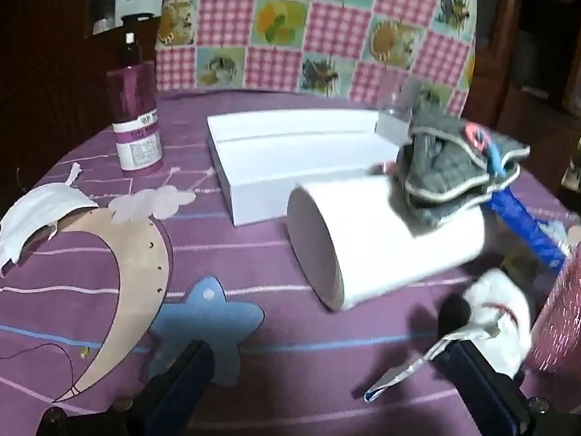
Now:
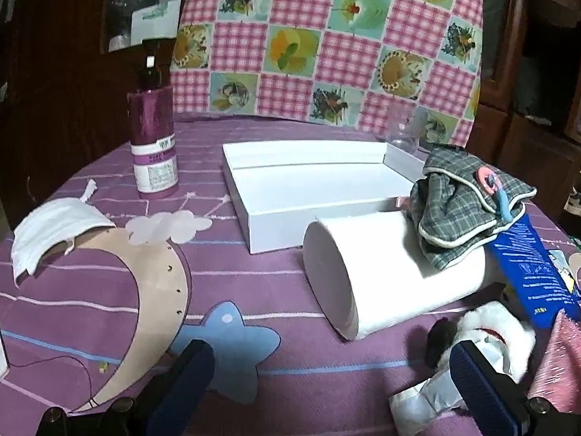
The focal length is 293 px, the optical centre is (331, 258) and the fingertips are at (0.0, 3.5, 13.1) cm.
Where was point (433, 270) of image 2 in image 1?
[424, 229]
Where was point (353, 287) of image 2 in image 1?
[337, 254]
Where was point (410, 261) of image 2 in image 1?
[398, 222]
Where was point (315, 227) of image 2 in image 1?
[297, 194]
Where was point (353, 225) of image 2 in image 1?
[337, 189]
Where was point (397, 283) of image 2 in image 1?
[386, 248]
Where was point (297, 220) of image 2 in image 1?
[281, 188]
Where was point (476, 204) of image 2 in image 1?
[466, 159]
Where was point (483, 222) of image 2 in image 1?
[474, 176]
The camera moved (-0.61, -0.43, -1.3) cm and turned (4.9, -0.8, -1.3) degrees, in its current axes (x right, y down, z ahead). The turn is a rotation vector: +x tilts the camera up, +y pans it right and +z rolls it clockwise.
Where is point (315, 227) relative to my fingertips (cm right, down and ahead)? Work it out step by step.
In image 1: (297, 194)
Lens distortion: small
With the camera's turn undone = (297, 194) rotated by (-4.9, 0.8, 1.3) degrees = (303, 219)
Disparity in x = 303 - 315 = -12 px
Pixels from centre = 303 - 331 = -28 px
Depth = (focal length · move right - pixels from centre · move ahead) / disparity = (293 · (-0.61) - (-28) · (-1.3)) / (-12) = (-178.73 - 36.4) / (-12) = -215.13 / (-12) = 17.9 cm
Right of the camera = (x - centre x) · depth / focal length = (315 - 331) · 17.9 / 293 = -1.0 cm
Down from the camera = (y - centre y) · depth / focal length = (227 - 258) · 17.9 / 293 = -1.9 cm
From the fingertips = (right, down, depth) - fingertips = (-1.0, -1.9, 17.9) - (0.0, 3.5, 13.1) = (-1.0, -5.4, 4.8) cm
Would closing now pinch that exact spot? no
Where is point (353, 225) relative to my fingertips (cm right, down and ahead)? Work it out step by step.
In image 1: (337, 189)
Lens distortion: too large to triangulate
Depth by eye ≈ 17.8 cm
Right of the camera = (x - centre x) · depth / focal length = (353 - 331) · 17.8 / 293 = 1.3 cm
Down from the camera = (y - centre y) · depth / focal length = (225 - 258) · 17.8 / 293 = -2.0 cm
From the fingertips = (right, down, depth) - fingertips = (1.3, -2.0, 17.8) - (0.0, 3.5, 13.1) = (1.3, -5.5, 4.7) cm
Would closing now pinch that exact spot? no
